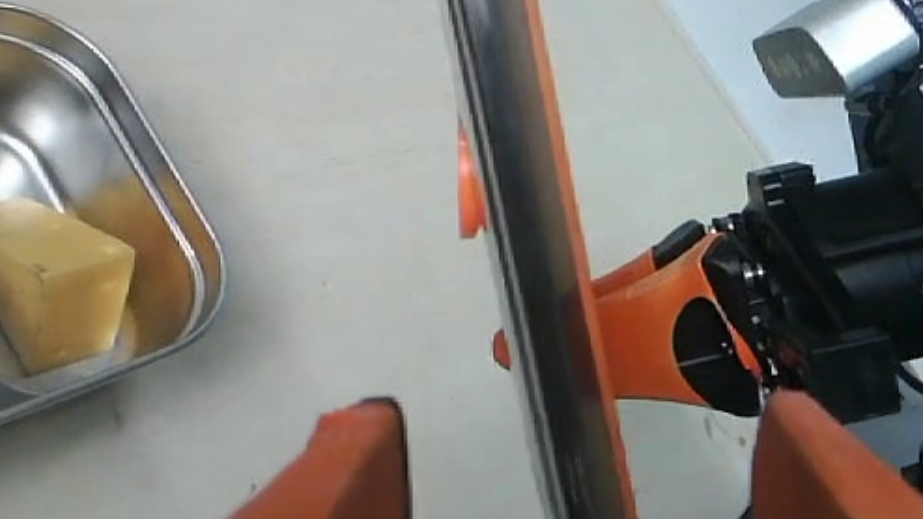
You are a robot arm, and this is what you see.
- Can you confirm the cheese lies to the right of the end effector?
- no
- Please tell me the depth of the cheese as seen from the camera. A rough figure will do.
- 321 mm
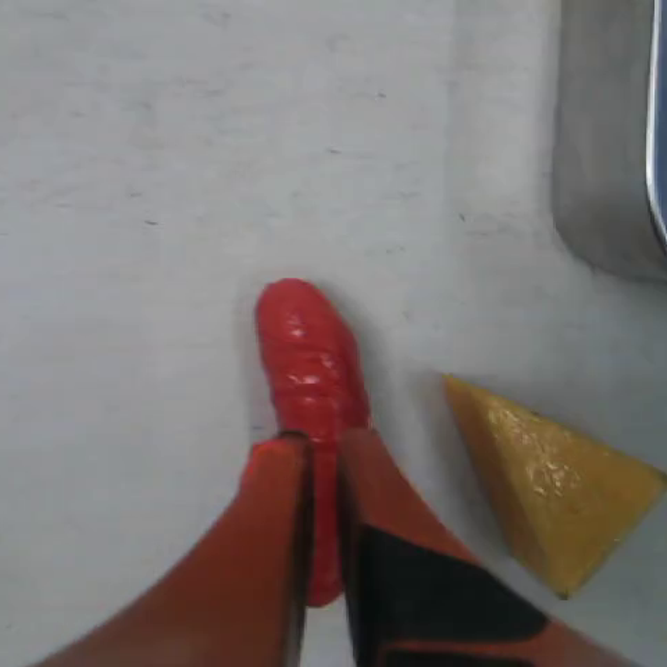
- Can you confirm the cheese lies to the right of the end effector?
- yes
- Please tell me the depth of the cheese as seen from the camera. A rough figure will do.
- 200 mm
